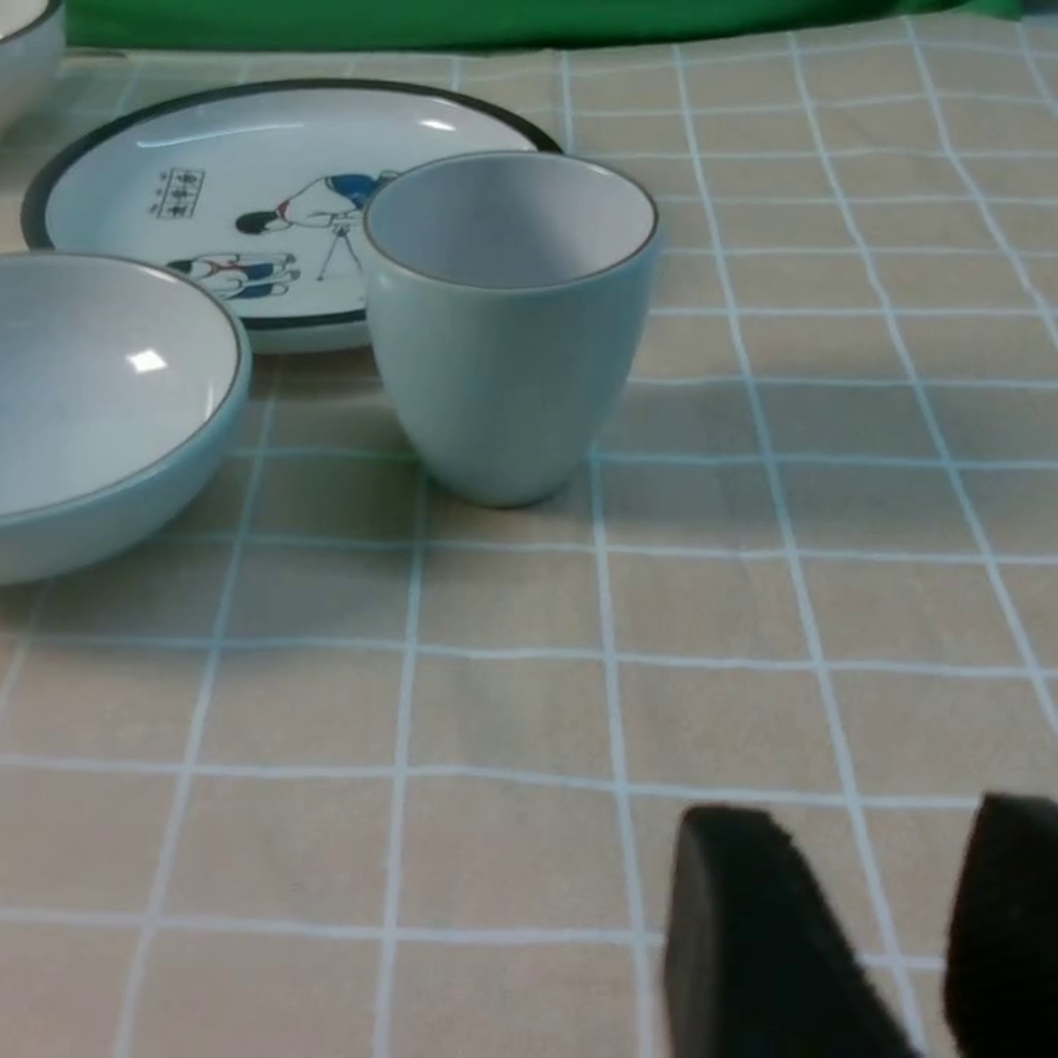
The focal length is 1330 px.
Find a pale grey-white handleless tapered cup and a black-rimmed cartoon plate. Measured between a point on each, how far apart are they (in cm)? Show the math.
Pale grey-white handleless tapered cup: at (517, 237), depth ≈ 36.4 cm
Black-rimmed cartoon plate: at (216, 188), depth ≈ 50.6 cm
Gap across the image ≈ 11.2 cm
Depth gap = 50.6 − 36.4 = 14.2 cm
Straight-line distance = √(gap across the image² + depth gap²) = √(11.2² + 14.2²) = 18.1 cm
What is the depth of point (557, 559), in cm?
35.2
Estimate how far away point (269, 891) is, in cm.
27.8
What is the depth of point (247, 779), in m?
0.30
